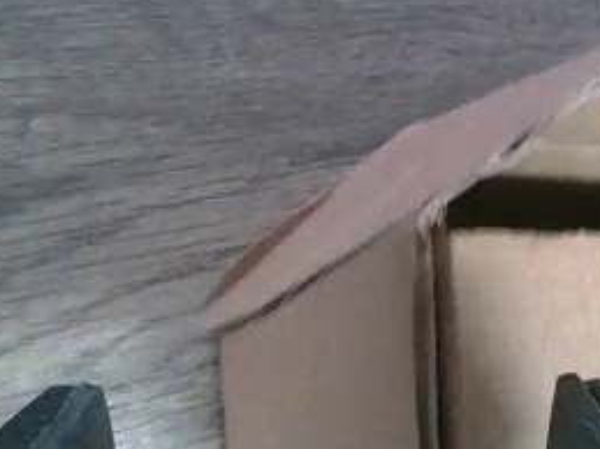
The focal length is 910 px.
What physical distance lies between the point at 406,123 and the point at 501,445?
0.11 m

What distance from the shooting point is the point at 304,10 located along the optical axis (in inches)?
8.22

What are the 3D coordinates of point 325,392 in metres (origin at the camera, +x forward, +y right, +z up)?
(0.145, 0.004, -0.026)

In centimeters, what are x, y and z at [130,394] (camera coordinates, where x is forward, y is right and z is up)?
(18.8, -3.4, -3.3)

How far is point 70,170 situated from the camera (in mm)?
189

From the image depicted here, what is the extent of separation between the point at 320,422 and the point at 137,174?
7.2cm

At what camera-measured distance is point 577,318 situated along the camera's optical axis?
0.12m

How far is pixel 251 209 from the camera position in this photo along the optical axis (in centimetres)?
20.0

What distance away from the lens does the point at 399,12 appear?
216 mm

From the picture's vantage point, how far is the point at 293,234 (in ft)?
0.62

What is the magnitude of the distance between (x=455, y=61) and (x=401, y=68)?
1.5 cm

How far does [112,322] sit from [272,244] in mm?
36

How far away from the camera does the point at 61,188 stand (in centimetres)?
18.8

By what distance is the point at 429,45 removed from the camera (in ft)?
0.71

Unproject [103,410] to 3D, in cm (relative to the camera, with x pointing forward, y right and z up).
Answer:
(9.7, -2.0, -1.9)

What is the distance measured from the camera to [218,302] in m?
0.20
